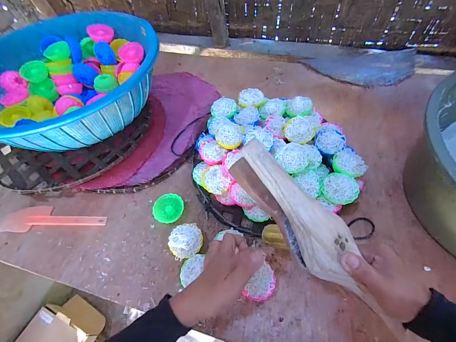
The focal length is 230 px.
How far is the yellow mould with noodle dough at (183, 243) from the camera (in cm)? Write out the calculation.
Opposite edges: (185, 223), (185, 259)
True size ≈ 6.7 cm
Apparent size = 259 - 223 = 36 px
Distance from the camera = focal length × true size / apparent size = 230 × 6.7 / 36 = 42.8 cm
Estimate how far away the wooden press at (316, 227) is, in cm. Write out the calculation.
Opposite edges: (243, 147), (402, 338)
True size ≈ 27.4 cm
Apparent size = √((402 - 243)² + (338 - 147)²) = 249 px
Distance from the camera = focal length × true size / apparent size = 230 × 27.4 / 249 = 25.3 cm
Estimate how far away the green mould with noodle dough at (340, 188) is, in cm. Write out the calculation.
Opposite edges: (321, 189), (360, 189)
True size ≈ 7.1 cm
Apparent size = 360 - 321 = 39 px
Distance from the camera = focal length × true size / apparent size = 230 × 7.1 / 39 = 41.9 cm
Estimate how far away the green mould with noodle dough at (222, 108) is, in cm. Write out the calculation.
Opposite edges: (210, 109), (237, 108)
True size ≈ 6.3 cm
Apparent size = √((237 - 210)² + (109 - 108)²) = 27 px
Distance from the camera = focal length × true size / apparent size = 230 × 6.3 / 27 = 53.7 cm
